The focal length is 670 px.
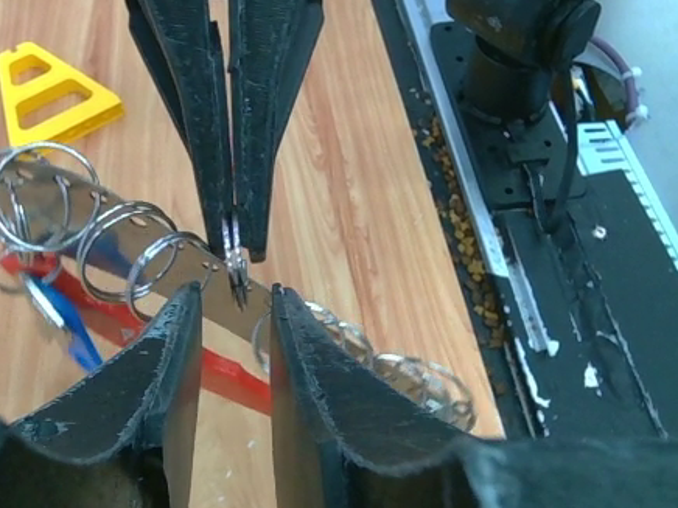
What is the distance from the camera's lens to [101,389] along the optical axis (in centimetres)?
8.6

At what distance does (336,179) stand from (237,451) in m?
0.213

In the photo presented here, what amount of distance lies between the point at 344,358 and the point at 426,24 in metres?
0.552

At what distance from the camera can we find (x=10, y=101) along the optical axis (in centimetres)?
51.9

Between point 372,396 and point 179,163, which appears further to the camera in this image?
point 179,163

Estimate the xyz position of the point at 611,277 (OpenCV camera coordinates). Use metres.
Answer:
(0.174, 0.014, 0.465)

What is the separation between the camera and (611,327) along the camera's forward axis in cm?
44.8

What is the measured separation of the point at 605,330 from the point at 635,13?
325mm

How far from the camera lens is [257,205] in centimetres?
14.7

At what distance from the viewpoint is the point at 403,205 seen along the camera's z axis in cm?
49.6

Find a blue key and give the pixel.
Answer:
(67, 320)

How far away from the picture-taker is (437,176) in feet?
1.752

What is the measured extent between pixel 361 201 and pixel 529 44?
0.152m

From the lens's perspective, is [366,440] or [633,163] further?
[633,163]

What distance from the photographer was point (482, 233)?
19.15 inches

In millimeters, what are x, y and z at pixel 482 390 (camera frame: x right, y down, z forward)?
(84, 81, 421)

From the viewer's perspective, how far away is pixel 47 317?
0.405 metres

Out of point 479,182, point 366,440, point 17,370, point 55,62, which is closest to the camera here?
point 366,440

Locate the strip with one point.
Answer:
(106, 249)
